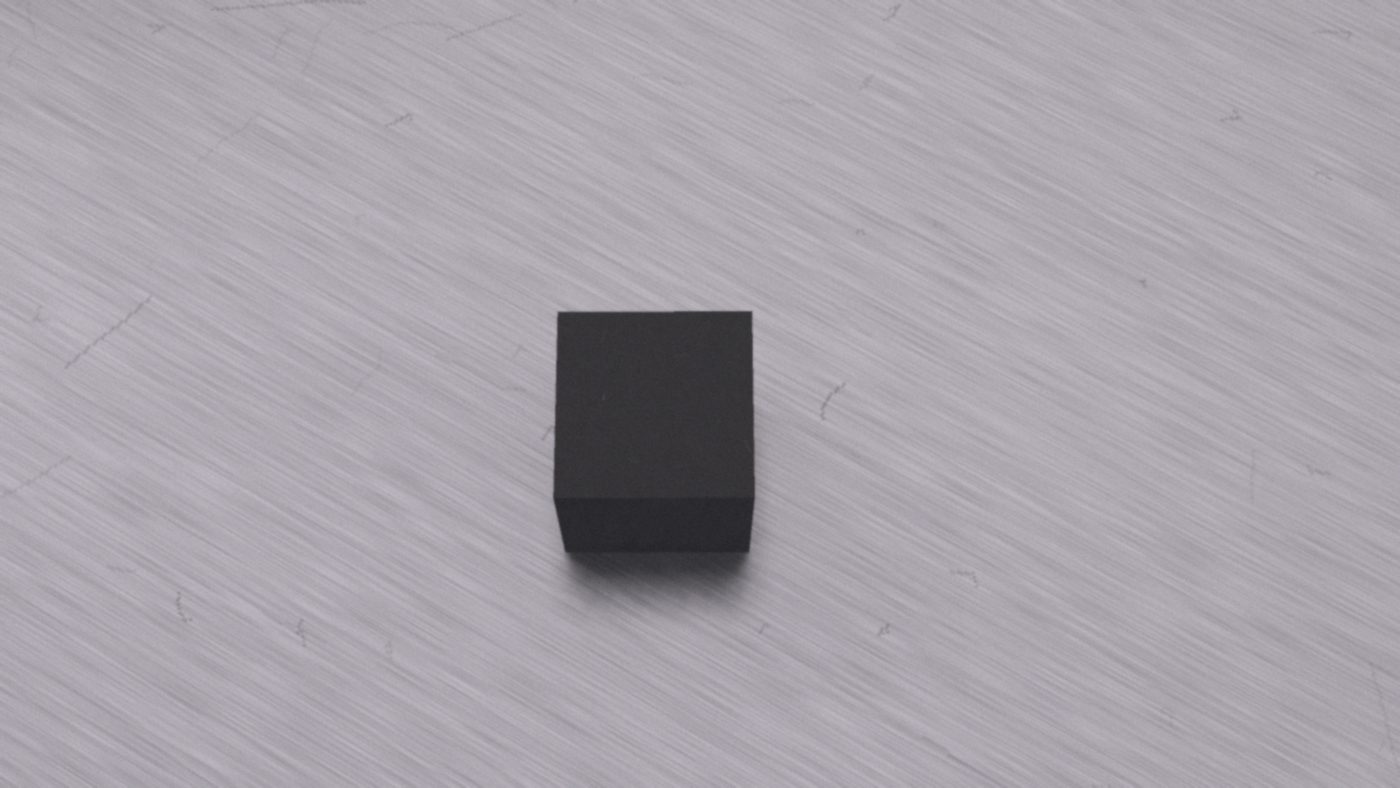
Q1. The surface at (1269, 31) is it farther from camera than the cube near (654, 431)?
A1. Yes.

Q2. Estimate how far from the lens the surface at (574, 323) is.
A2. 35.4 cm.

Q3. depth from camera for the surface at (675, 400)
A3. 34.9 cm.

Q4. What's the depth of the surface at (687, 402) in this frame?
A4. 34.9 cm.

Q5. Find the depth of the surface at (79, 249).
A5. 39.7 cm.

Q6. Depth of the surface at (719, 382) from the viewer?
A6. 35.0 cm.

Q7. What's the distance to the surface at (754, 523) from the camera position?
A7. 37.7 cm.

